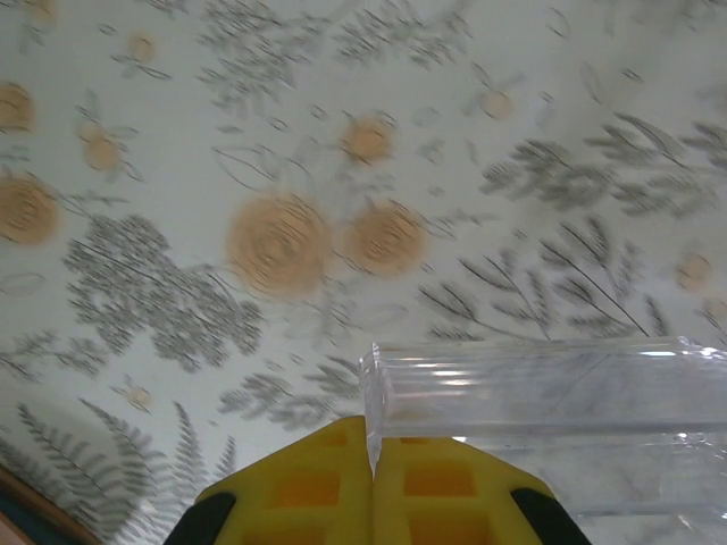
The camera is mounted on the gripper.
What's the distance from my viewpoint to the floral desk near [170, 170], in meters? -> About 0.172 m.
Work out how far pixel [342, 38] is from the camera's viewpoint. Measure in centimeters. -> Looks like 15.9 cm.
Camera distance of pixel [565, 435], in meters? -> Pixel [565, 435] sits about 0.197 m away.
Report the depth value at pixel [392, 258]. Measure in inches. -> The camera is 6.9 in from pixel [392, 258].
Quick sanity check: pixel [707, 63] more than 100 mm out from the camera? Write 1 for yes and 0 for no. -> 1
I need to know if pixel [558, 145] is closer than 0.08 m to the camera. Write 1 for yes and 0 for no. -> 0
